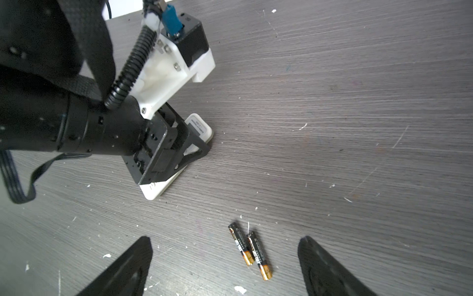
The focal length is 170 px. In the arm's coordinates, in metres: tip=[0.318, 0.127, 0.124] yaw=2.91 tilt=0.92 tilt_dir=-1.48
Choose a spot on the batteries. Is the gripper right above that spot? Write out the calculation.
Batteries: at (241, 245)
Where the gripper would land: (261, 233)
Error right in the image: about -0.022 m
Error up in the image: about -0.012 m
Image right, in the arm's axes = (cos(yaw), sin(yaw)) = (cos(2.91), sin(2.91)) = (-0.973, 0.230)
Image up, in the arm's axes = (-sin(yaw), cos(yaw)) = (-0.230, -0.973)
Move = error right * image right + error up * image up = -0.022 * (-0.973, 0.230) + (-0.012) * (-0.230, -0.973) = (0.024, 0.007) m
Target = tip + move = (0.318, 0.127) + (0.024, 0.007) = (0.342, 0.134) m
Length of the move = sqrt(0.024^2 + 0.007^2) = 0.025 m
Lined up (within 0.02 m)? 0.025 >= 0.02, so no
